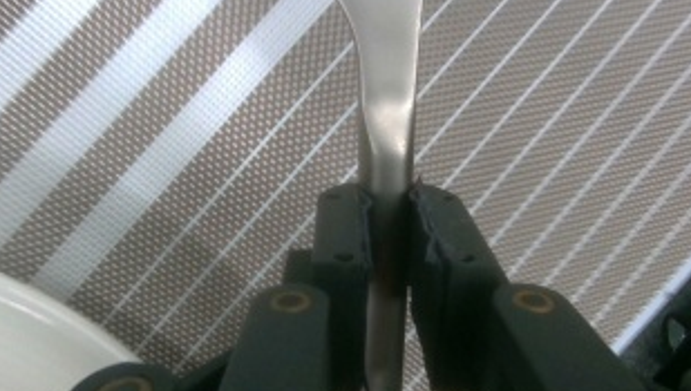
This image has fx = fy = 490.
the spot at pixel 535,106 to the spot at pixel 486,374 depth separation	95 millimeters
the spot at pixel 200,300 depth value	154 millimeters
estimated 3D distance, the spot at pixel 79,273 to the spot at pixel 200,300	37 millimeters
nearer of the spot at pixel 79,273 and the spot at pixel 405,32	the spot at pixel 405,32
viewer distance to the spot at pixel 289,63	149 millimeters
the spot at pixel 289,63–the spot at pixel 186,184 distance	49 millimeters
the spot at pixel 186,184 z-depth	148 millimeters
